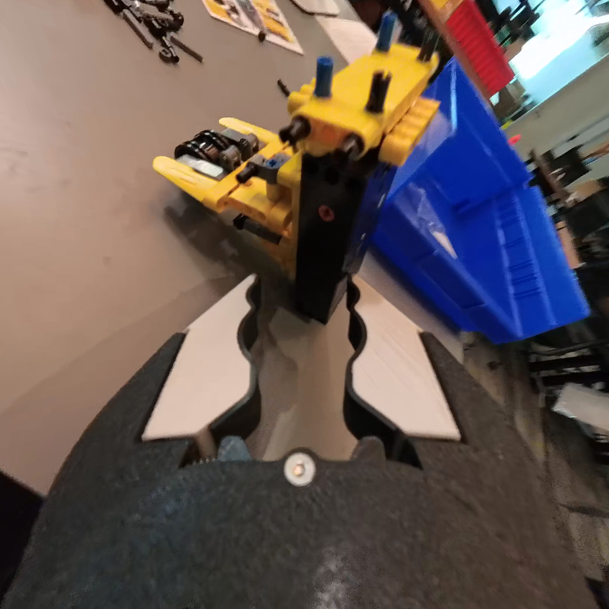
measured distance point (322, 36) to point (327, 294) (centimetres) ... 43.5
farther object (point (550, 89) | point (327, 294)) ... point (550, 89)
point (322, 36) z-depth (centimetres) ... 36.7
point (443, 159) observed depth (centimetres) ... 41.2
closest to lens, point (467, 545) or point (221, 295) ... point (467, 545)
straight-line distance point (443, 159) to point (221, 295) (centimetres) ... 43.4
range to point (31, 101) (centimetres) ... 12.7
